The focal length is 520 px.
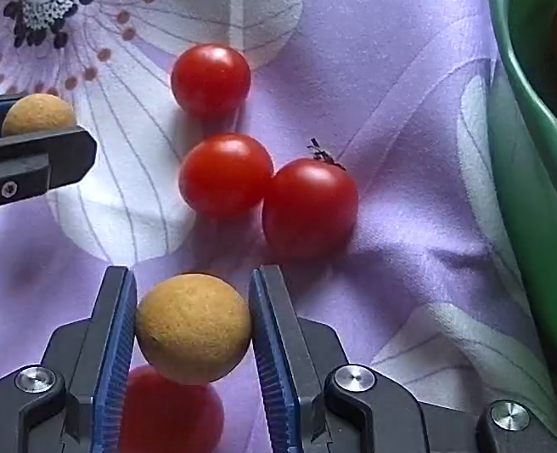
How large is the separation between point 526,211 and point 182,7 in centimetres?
15.6

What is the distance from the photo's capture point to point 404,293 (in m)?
0.13

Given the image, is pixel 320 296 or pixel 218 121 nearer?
pixel 320 296

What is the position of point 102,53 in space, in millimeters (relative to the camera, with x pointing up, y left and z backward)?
(71, 72, -200)

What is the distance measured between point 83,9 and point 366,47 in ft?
0.41

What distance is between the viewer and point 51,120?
0.489 ft

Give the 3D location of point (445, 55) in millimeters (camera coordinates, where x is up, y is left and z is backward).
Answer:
(50, -53, -150)

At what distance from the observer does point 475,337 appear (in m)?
0.11

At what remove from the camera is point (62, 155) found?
14.6 centimetres

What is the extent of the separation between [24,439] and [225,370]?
5.3 cm

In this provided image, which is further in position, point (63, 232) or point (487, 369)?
point (63, 232)

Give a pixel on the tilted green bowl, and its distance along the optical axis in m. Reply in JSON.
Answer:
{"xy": [527, 109], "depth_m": 0.090}

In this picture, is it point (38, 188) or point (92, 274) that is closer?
point (38, 188)

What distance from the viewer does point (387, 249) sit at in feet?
0.45

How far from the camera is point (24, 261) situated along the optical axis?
0.17 meters

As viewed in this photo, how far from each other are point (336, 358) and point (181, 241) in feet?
0.29

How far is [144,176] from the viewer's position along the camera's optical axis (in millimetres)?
181

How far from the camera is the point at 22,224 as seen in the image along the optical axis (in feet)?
0.58
